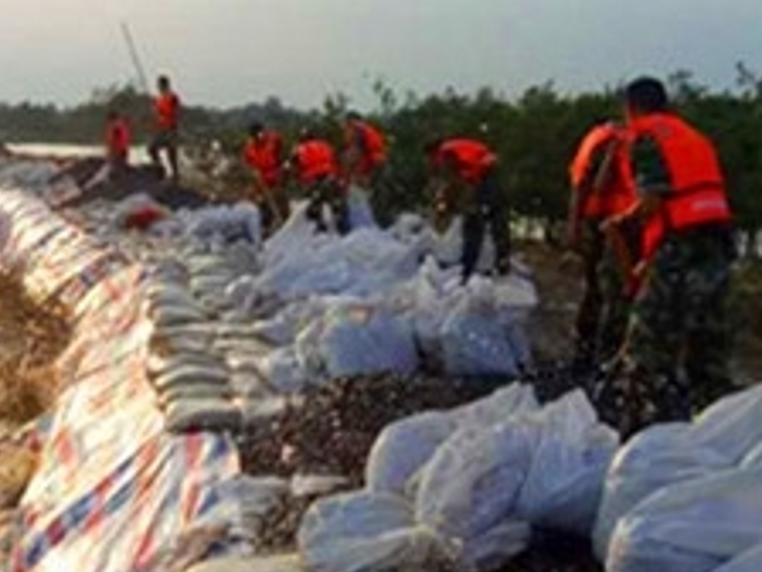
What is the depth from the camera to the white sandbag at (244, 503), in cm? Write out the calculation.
Opposite edges: (272, 476), (229, 537)
Physical span parallel to the image plane: about 25.3 cm
Span in pixels = sqrt((272 - 229)^2 + (537 - 476)^2) = 75 px
Focal length: about 1440 px
Depth = focal length * physical span / span in pixels = 1440 * 25.3 / 75 = 485.8 cm
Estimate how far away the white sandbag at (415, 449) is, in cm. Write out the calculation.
Opposite edges: (433, 410), (370, 489)
Physical span parallel to the image plane: about 32.6 cm
Span in pixels = sqrt((433 - 370)^2 + (489 - 410)^2) = 101 px
Depth = focal length * physical span / span in pixels = 1440 * 32.6 / 101 = 464.8 cm
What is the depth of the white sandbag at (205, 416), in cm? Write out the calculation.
Opposite edges: (167, 419), (243, 413)
Physical span parallel to the image plane: about 31.7 cm
Span in pixels = sqrt((243 - 167)^2 + (419 - 413)^2) = 76 px
Depth = focal length * physical span / span in pixels = 1440 * 31.7 / 76 = 600.6 cm
